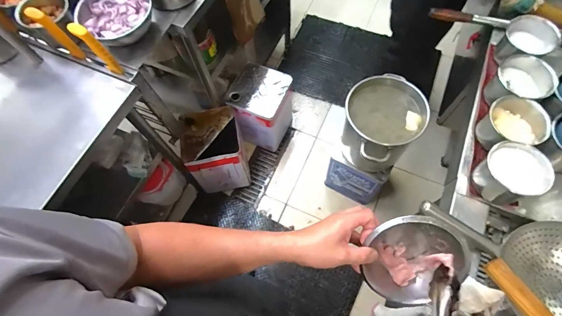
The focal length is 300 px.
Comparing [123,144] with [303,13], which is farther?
[303,13]

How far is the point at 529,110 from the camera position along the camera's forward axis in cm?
69.5

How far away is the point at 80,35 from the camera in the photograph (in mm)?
702

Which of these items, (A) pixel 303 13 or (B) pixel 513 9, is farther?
(A) pixel 303 13

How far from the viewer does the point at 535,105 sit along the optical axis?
2.235ft

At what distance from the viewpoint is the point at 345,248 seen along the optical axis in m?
0.419

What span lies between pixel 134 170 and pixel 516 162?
1.094m

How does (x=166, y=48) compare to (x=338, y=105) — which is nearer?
(x=166, y=48)

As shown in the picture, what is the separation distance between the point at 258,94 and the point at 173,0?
557 mm

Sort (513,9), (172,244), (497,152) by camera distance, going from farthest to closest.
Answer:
(513,9), (497,152), (172,244)

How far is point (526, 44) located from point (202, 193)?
1430 mm

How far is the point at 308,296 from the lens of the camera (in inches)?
55.76

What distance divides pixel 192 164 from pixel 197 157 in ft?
0.119

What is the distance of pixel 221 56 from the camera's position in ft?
4.085

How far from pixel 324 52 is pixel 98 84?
56.85 inches

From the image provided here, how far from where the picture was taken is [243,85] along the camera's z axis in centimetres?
139.8

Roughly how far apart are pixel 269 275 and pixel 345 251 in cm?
114.1

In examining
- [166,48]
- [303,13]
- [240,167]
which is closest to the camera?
[166,48]

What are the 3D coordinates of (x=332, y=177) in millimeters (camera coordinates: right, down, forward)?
(250, 98, 1459)

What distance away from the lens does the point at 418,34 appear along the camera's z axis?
1.116m

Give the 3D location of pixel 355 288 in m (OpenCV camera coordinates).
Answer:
(0.345, 0.608, 1.390)

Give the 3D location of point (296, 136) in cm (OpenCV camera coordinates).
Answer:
(8.9, -12.3, 172.4)

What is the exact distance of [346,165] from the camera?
4.084 ft
